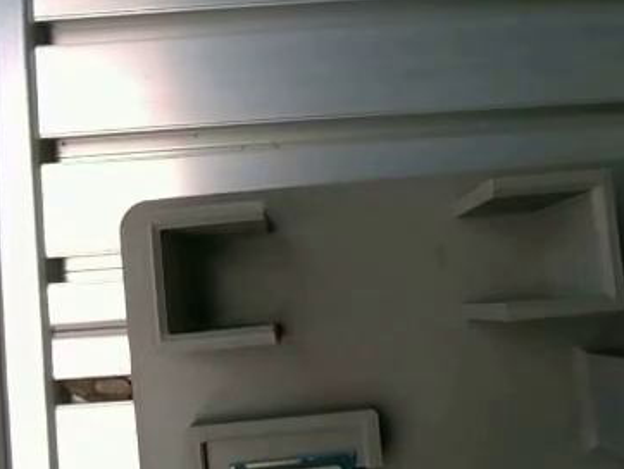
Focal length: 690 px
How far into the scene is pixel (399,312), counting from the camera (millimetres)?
219 millimetres
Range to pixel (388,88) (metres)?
0.234 metres
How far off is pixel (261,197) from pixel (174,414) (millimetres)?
75 millimetres
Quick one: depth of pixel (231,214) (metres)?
0.185 metres
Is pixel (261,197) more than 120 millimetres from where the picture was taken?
Yes
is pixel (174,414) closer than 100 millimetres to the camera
No
